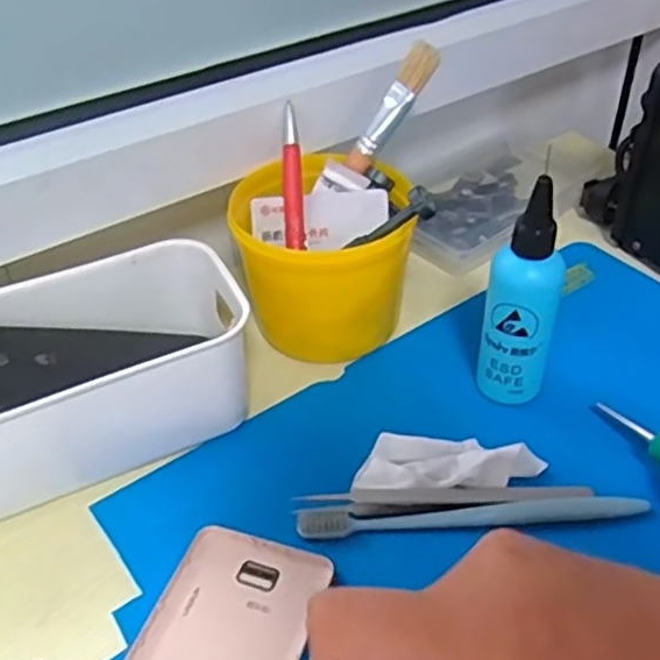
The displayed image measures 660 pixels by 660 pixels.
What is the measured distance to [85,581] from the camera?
35.8 centimetres

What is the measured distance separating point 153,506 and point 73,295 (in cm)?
12.7

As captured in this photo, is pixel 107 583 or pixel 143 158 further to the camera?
pixel 143 158

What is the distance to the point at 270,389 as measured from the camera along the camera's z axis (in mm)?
446

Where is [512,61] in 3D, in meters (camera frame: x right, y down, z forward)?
(0.175, -0.256, 0.705)

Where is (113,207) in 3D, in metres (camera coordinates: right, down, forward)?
(-0.135, -0.076, 0.474)

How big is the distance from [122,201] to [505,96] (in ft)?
1.154

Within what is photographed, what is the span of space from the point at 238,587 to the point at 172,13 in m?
0.916

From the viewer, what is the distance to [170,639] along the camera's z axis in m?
0.330

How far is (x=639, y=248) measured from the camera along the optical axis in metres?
0.526

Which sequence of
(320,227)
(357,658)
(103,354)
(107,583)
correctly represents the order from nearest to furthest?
(357,658), (107,583), (103,354), (320,227)

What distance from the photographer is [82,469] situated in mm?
393

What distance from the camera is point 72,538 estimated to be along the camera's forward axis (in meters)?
0.376

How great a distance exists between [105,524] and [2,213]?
0.199 meters

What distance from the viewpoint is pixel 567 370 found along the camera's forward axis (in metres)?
0.445

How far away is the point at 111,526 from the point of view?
37.9cm

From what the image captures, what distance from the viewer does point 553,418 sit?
421 mm

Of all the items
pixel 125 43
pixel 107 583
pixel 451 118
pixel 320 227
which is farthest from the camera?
pixel 125 43

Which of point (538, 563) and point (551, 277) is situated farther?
point (551, 277)

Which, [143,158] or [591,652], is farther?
[143,158]

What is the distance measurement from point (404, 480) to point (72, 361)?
0.185 metres

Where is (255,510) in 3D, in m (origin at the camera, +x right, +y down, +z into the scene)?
(-0.038, 0.093, 0.383)

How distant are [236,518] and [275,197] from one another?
0.201m
